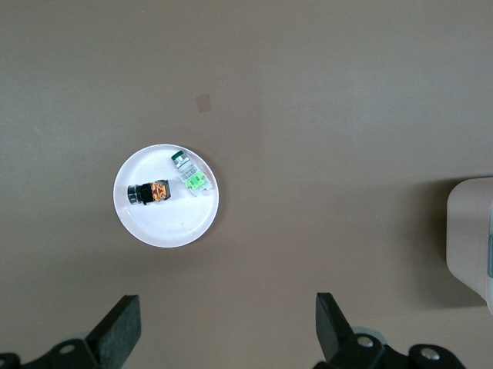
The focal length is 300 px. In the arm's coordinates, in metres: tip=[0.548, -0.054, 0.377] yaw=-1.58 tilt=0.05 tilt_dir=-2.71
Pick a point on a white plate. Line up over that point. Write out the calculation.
White plate: pixel (173, 222)
Going straight down, the gripper lands at: (239, 194)
Gap right in the picture ≈ -0.122 m
Gap up in the picture ≈ -0.049 m
Picture right, in the arm's axes = (cos(yaw), sin(yaw)) = (cos(-1.58), sin(-1.58)) = (-0.009, -1.000)
Picture up, in the arm's axes = (-sin(yaw), cos(yaw)) = (1.000, -0.009)
Move = gap right · picture right + gap up · picture up = -0.122 · (-0.009, -1.000) + (-0.049) · (1.000, -0.009) = (-0.048, 0.122) m
New position = tip + move = (0.548, -0.054) + (-0.048, 0.122) = (0.500, 0.068) m
Length of the move = √((-0.048)² + 0.122²) = 0.131 m
Lined up before moving (within 0.02 m)? 0.131 ≥ 0.02, so no
